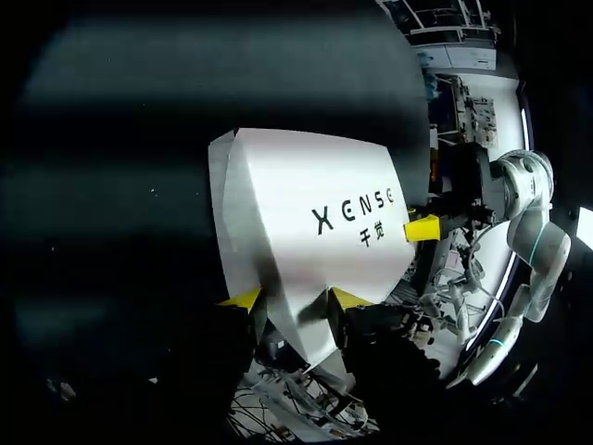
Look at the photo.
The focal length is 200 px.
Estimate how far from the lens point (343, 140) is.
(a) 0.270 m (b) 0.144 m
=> (b) 0.144 m
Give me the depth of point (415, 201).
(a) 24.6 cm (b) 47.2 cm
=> (b) 47.2 cm
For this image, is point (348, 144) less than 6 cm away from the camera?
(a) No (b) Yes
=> (a) No
